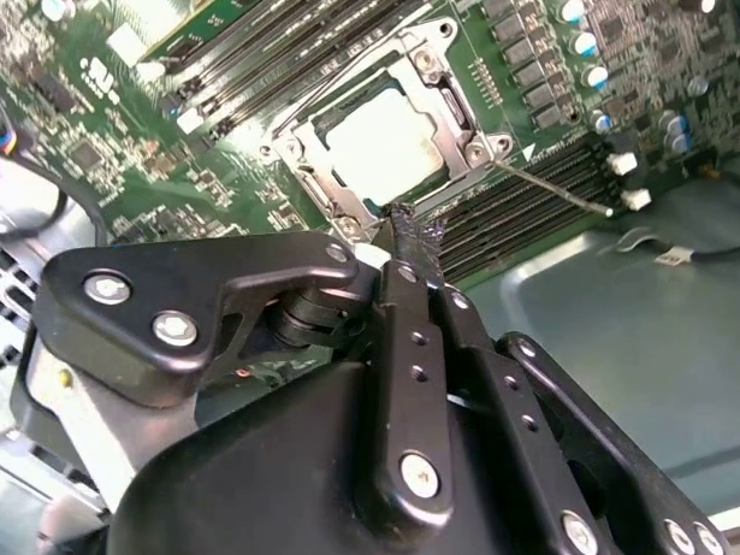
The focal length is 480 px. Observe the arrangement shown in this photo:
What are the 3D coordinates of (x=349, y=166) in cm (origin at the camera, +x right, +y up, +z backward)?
(-0.9, 5.0, -21.7)

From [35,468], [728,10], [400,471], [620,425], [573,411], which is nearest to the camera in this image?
[400,471]

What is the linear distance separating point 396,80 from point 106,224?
0.162 m

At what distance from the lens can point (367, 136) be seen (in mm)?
208

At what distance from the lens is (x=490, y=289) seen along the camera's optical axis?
251 millimetres

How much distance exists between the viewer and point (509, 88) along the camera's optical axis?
0.205 metres

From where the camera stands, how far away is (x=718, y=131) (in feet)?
0.701

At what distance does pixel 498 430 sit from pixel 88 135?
22.5 cm

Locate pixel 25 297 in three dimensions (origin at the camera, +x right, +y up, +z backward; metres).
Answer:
(-0.188, -0.011, -0.257)

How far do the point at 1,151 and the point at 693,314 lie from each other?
0.298 metres

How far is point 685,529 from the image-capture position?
0.081 metres

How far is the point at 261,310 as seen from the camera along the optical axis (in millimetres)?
99

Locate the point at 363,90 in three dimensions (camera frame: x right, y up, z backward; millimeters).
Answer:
(-3, 79, -202)

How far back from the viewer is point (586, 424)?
3.91 inches

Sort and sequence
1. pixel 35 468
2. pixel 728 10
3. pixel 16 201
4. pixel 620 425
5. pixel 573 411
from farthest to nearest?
pixel 16 201 → pixel 35 468 → pixel 728 10 → pixel 620 425 → pixel 573 411

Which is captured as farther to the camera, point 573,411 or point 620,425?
point 620,425

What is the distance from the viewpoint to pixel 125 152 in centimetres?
22.2

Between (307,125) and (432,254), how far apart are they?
9.8 centimetres

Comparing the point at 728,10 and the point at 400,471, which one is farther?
the point at 728,10

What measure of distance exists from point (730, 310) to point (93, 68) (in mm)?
271

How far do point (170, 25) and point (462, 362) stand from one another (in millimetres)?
184

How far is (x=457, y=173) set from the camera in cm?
21.7

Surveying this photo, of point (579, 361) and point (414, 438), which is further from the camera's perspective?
point (579, 361)
